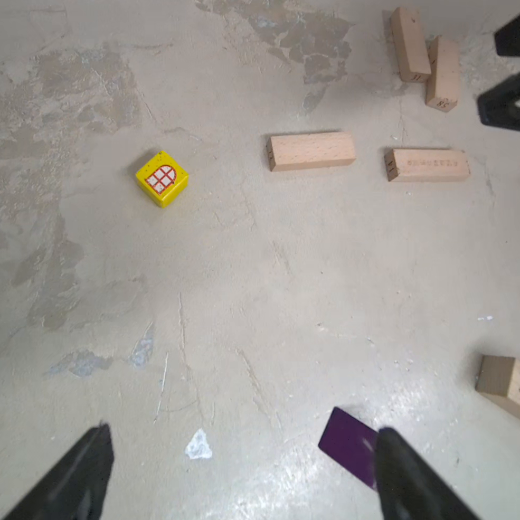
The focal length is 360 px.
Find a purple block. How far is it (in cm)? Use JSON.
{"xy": [349, 444], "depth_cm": 24.4}
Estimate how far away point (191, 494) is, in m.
0.232
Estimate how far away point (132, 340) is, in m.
0.251
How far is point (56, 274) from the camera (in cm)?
25.3
